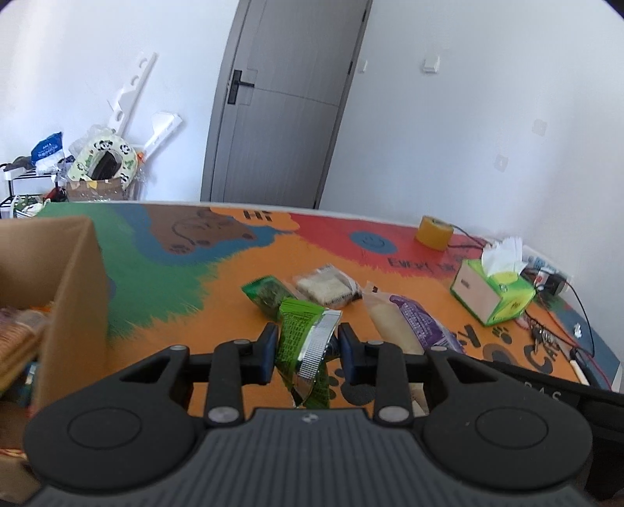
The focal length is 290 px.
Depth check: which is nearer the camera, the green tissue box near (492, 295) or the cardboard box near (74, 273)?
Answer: The cardboard box
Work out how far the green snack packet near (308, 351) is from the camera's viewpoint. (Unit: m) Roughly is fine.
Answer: 0.13 m
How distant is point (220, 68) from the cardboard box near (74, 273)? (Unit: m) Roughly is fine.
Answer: 1.76 m
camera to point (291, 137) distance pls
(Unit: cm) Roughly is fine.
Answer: 180 cm
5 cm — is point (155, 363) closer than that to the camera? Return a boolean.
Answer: False
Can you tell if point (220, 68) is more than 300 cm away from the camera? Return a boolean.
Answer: False
